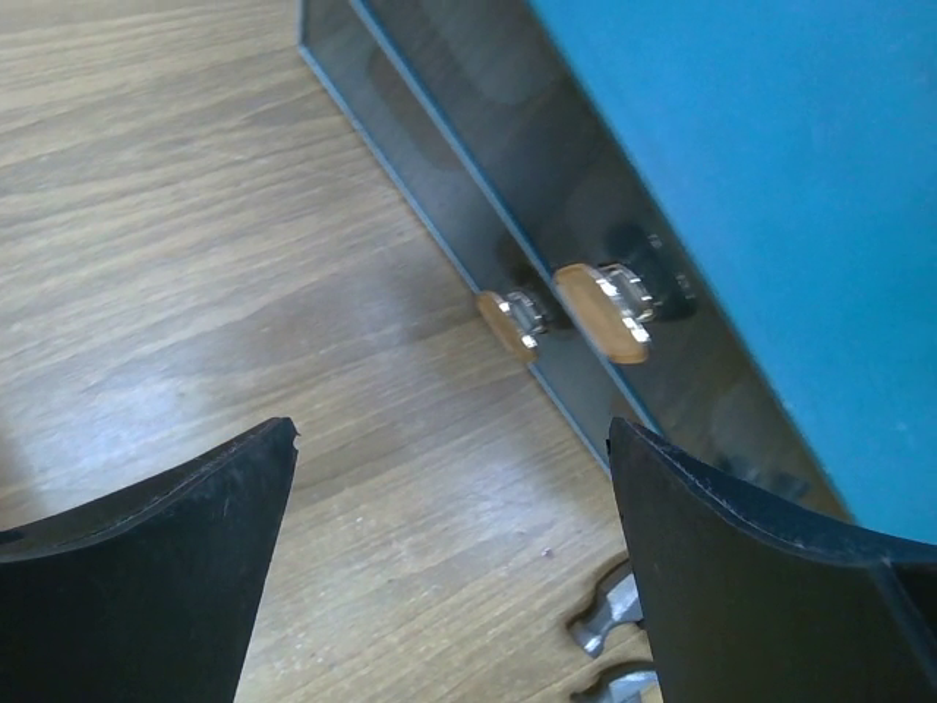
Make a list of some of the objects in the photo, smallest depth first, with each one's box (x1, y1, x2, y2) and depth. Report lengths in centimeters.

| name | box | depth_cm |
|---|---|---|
| blue drawer cabinet | [302, 0, 852, 518] | 18.7 |
| metal hammer | [568, 561, 643, 658] | 31.2 |

